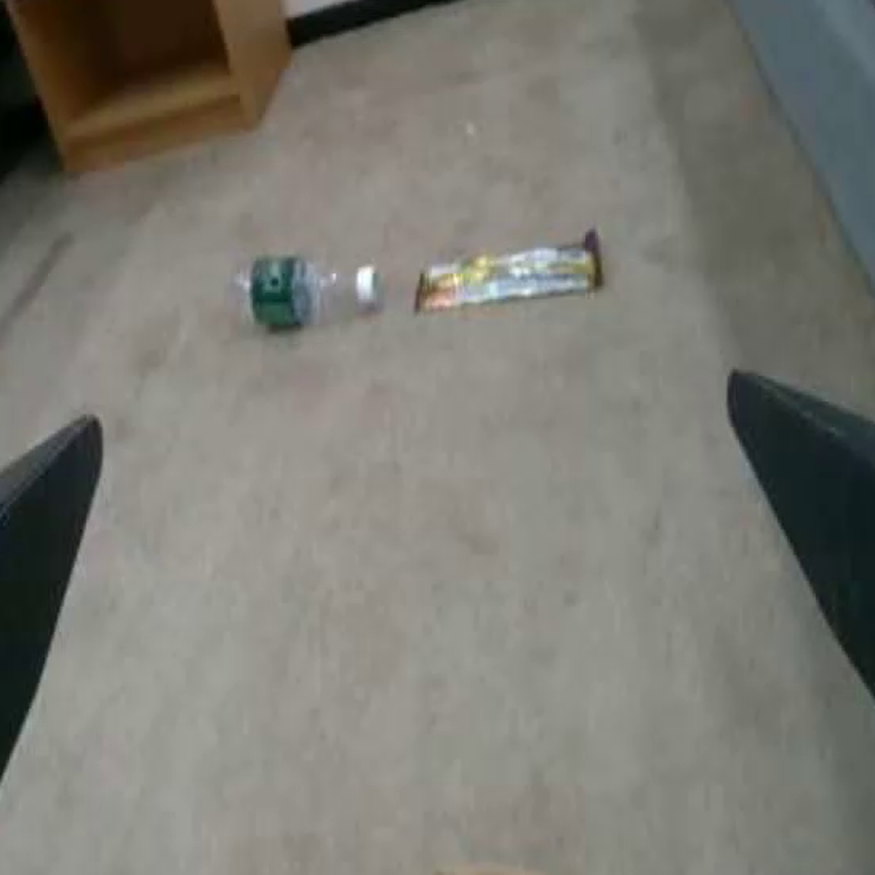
Input: Measure longest side of the bottle at 288,291. In metres, please.
Output: roughly 0.166 m
Input: Need depth of the bottle at 288,291 from the camera. In metres, please.
Output: roughly 0.913 m
Input: Measure the straight-line distance from the bottle at 288,291 to the long wrapper at 549,271. In metres, please.
Output: roughly 0.294 m
